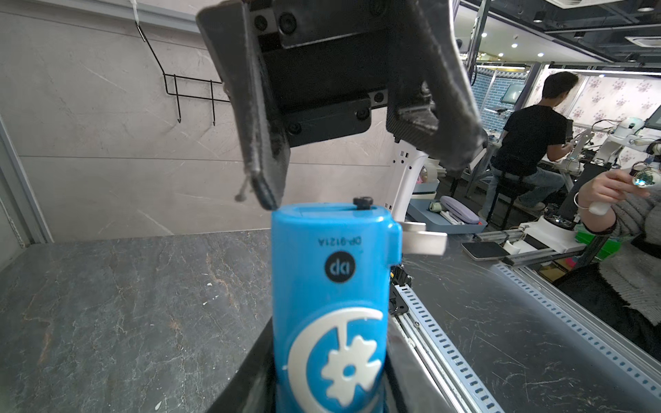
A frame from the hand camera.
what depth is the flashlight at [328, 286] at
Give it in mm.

61 millimeters

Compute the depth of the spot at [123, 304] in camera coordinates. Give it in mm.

442 millimeters

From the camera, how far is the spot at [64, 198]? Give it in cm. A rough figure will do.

55 centimeters

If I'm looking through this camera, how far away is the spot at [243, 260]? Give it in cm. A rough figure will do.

59 centimeters

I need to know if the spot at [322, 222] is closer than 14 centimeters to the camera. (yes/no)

yes

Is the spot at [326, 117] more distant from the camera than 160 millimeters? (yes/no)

no

